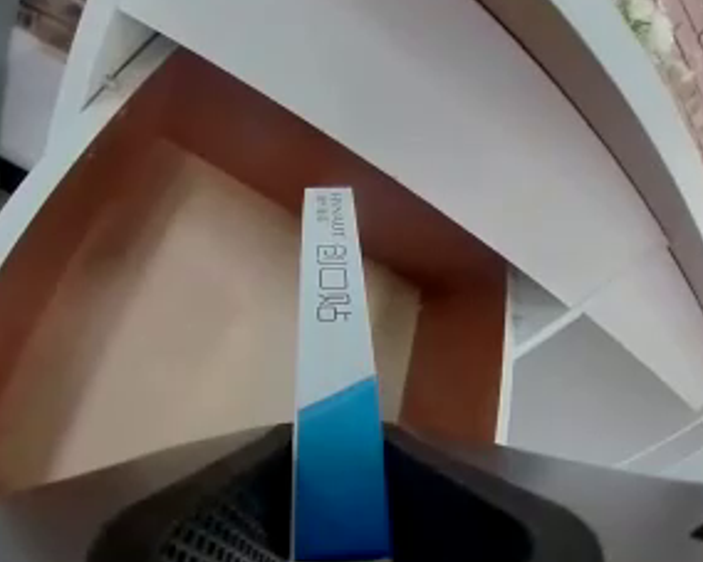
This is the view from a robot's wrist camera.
### Tell which is farther away: point (273, 226) or the drawer at (125, 330).
point (273, 226)

### Pick the nearer of the packet and point (488, 484).
point (488, 484)

### Identify whichever of point (352, 285) and point (469, 392) lies farther from the camera.
point (469, 392)

